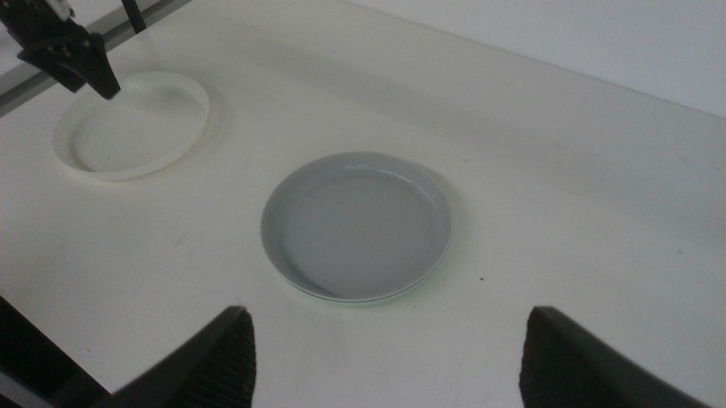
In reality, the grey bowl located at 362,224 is 186 millimeters wide.
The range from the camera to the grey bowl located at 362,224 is 517 millimeters.
